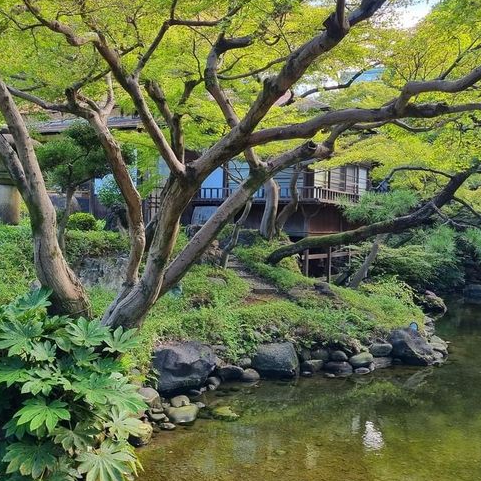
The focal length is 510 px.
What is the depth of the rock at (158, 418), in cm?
765.0
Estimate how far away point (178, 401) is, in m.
8.324
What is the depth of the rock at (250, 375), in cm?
998.4
